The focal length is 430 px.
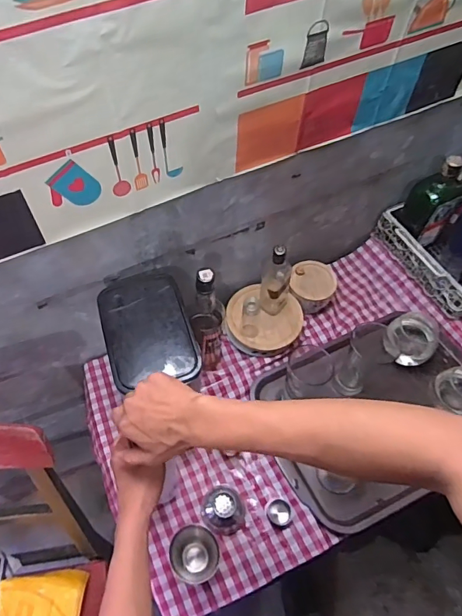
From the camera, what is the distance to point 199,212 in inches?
27.83

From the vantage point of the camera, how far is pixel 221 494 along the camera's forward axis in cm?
75.0

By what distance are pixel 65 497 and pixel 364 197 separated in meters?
0.823

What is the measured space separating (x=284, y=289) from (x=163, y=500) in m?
0.444

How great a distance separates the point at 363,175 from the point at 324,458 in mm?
613

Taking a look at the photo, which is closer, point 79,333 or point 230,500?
point 230,500

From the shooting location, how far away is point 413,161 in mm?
889

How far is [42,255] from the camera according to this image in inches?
23.95

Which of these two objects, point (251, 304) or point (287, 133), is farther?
point (251, 304)

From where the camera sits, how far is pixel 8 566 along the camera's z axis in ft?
2.916

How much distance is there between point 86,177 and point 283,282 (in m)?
0.438

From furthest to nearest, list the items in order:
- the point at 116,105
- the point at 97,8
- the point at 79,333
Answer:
the point at 79,333 > the point at 116,105 > the point at 97,8

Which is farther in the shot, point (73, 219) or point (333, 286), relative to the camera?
point (333, 286)

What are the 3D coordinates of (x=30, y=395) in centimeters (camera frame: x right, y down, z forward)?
(-44.4, 19.2, 91.0)

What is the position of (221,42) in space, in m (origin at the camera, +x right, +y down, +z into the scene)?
(-0.013, -0.309, 0.491)

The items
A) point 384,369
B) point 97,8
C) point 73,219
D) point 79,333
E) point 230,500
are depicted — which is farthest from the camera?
point 384,369

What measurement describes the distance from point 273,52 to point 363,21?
131mm

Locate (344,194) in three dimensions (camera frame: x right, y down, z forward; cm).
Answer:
(21.5, -22.4, 87.8)

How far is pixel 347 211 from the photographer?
3.053 feet

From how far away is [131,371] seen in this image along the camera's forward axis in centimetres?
64.8

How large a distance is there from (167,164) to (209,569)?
61.3 centimetres

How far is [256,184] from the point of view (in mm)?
726

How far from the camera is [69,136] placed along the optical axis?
491 mm
